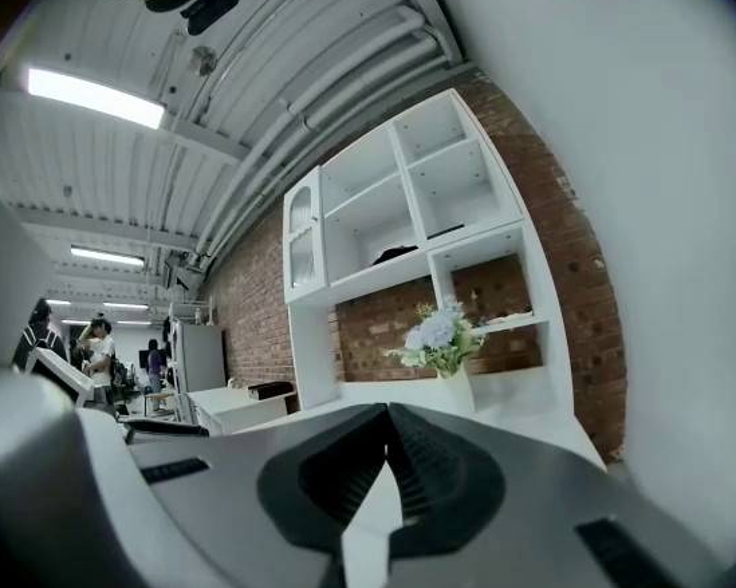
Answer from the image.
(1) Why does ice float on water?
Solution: Ice floats because it is less dense than liquid water.
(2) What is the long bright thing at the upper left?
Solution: A ceiling light
(3) Is point x=465, y=231 or the desk at x=539, y=429 the nearer one?
Solution: The desk at x=539, y=429
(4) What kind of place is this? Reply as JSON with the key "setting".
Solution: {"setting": "large indoor room"}
(5) Okay, how far behind point x=465, y=284 does point x=213, y=267 sit in centimetres?
Solution: Approximately 231.5 centimetres
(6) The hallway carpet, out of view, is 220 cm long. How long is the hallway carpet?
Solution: 220 cm
(7) What distance is the flower vase at x=455, y=387 from the camera at in centimetres?
Solution: Approximately 33.8 centimetres
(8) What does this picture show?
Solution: A wide-angle view past a gripper shows a white shelving unit with a vase of flowers against a brick wall, with people in the background on the left.
